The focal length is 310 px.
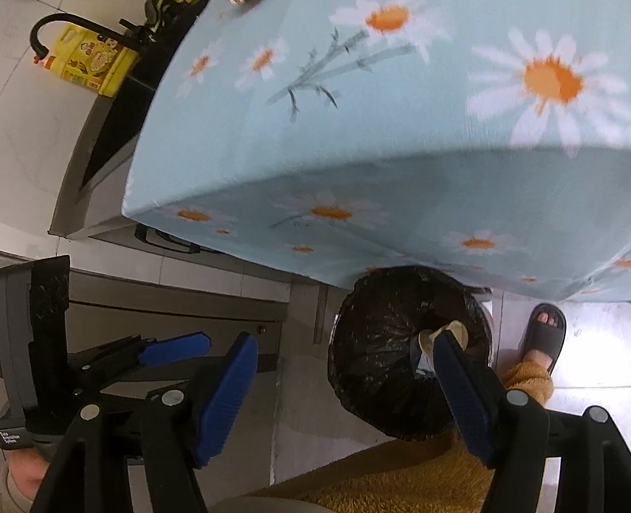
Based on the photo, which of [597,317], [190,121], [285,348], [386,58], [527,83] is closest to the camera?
[527,83]

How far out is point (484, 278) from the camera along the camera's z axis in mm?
317

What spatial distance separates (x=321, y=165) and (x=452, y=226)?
0.086 metres

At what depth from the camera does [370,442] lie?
0.903 metres

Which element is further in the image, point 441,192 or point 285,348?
point 285,348

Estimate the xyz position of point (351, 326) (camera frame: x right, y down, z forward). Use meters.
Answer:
(0.054, 0.109, 0.467)

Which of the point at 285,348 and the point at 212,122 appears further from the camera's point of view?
the point at 285,348

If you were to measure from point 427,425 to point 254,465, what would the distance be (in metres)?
1.005

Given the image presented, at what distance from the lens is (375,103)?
0.312ft

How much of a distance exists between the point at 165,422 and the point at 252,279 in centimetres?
97.8

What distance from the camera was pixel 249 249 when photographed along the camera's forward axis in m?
0.319

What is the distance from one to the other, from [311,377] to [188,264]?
0.598 m

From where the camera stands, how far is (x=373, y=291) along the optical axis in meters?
0.456

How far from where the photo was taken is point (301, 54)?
0.414ft

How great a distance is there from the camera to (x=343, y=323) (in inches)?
18.10

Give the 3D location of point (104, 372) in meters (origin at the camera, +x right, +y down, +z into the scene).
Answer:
(-0.151, 0.080, 0.168)

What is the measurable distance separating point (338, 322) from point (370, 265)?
4.21 inches

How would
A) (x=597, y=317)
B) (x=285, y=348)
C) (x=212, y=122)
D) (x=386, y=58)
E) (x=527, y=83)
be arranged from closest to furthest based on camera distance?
(x=527, y=83) < (x=386, y=58) < (x=212, y=122) < (x=597, y=317) < (x=285, y=348)

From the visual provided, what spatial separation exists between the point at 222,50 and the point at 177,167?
0.334 ft

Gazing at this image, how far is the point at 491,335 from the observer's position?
337mm

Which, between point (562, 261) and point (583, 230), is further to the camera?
point (562, 261)

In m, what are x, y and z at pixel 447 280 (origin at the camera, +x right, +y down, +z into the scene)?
(0.168, 0.030, 0.366)

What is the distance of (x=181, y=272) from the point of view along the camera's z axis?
800 millimetres
